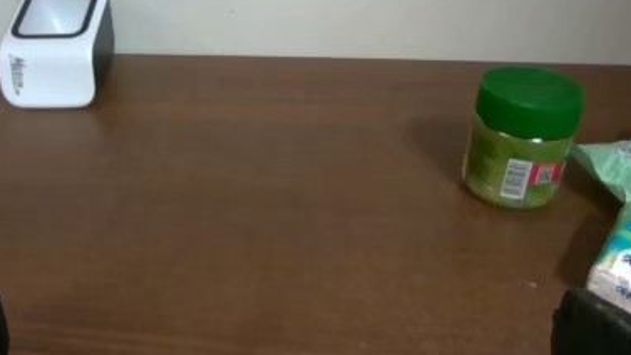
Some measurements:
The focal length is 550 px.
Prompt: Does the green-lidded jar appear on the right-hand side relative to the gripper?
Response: yes

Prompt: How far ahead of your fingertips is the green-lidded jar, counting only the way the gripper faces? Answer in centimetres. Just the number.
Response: 25.0

